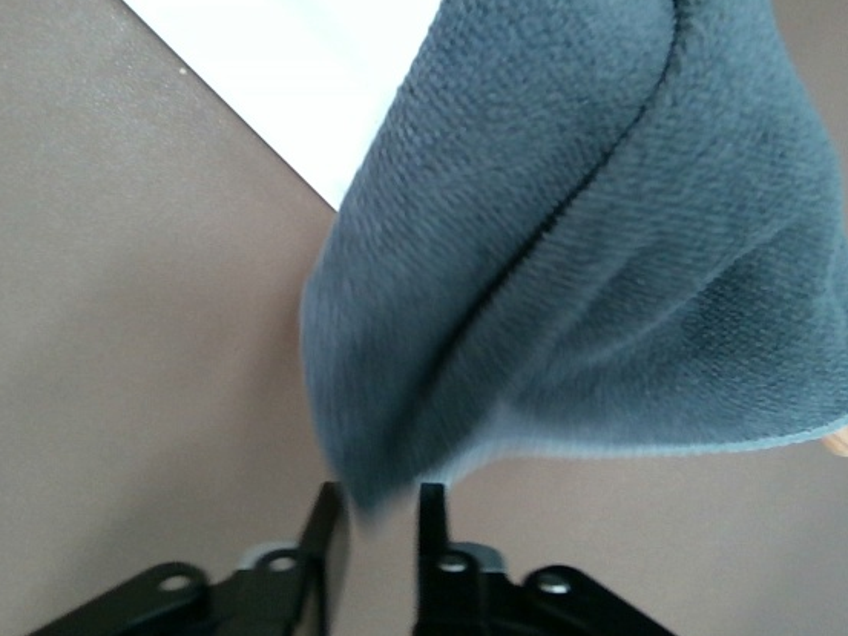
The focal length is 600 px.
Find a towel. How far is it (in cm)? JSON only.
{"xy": [589, 256], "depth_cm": 12.1}
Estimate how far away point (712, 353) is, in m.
0.140
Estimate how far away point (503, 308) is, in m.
0.129
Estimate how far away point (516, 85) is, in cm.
10.7
